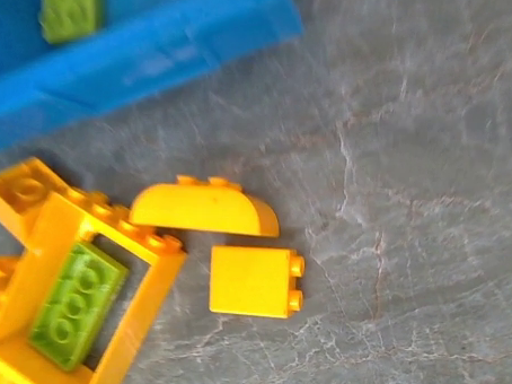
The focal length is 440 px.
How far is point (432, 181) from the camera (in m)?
0.200
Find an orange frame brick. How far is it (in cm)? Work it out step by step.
Position in the image: (26, 293)
Edges: (16, 270), (145, 335)
Size in pixels = sqrt((145 - 16)^2 + (335 - 270)^2) = 144 px
Real size: about 7.1 cm
Depth = focal length * real size / size in pixels = 440 * 7.1 / 144 = 21.7 cm
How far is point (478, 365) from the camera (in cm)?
19.5
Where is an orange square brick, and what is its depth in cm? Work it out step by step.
Position in the image: (252, 281)
Edges: (209, 280), (296, 284)
Size in pixels = sqrt((296 - 209)^2 + (284 - 280)^2) = 87 px
Real size: about 4.1 cm
Depth = focal length * real size / size in pixels = 440 * 4.1 / 87 = 20.7 cm
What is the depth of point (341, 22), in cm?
21.0
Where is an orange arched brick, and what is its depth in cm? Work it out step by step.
Position in the image: (205, 208)
Edges: (203, 231), (207, 179)
Size in pixels = sqrt((207 - 203)^2 + (231 - 179)^2) = 52 px
Real size: about 2.5 cm
Depth = focal length * real size / size in pixels = 440 * 2.5 / 52 = 21.2 cm
